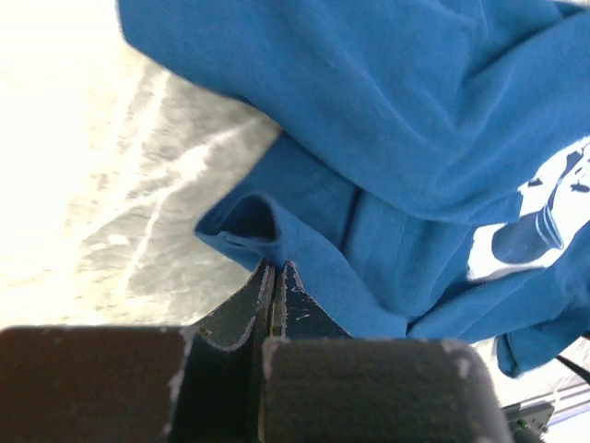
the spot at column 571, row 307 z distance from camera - 37.9 cm
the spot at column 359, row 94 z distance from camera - 18.1 cm
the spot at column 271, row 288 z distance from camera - 11.2 cm
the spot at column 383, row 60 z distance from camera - 19.0 cm
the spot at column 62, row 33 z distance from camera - 14.4 cm
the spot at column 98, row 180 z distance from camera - 16.9 cm
